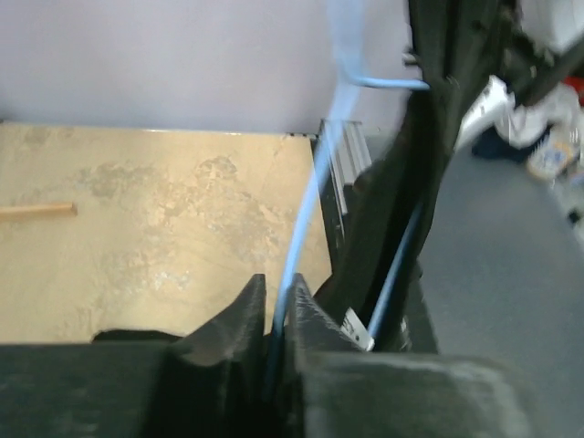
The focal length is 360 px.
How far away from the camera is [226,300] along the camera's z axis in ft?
1.833

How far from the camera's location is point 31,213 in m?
0.579

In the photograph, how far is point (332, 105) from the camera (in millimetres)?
794

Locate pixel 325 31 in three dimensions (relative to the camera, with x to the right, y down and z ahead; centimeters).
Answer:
(5.4, -35.7, 66.1)

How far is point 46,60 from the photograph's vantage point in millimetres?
662

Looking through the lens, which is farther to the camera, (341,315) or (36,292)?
(36,292)

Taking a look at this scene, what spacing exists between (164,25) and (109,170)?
0.284 m

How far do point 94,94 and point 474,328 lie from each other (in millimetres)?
849

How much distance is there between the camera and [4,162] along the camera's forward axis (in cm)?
64.6

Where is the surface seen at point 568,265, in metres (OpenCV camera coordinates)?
(0.544, 0.086, 0.700)

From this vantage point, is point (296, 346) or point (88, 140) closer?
point (296, 346)

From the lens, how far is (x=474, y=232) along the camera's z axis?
2.331 ft

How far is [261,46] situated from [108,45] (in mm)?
282

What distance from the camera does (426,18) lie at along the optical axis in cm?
23.5

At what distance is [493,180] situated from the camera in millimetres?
813

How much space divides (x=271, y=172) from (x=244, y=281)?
25.2 centimetres

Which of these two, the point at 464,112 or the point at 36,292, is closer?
the point at 464,112
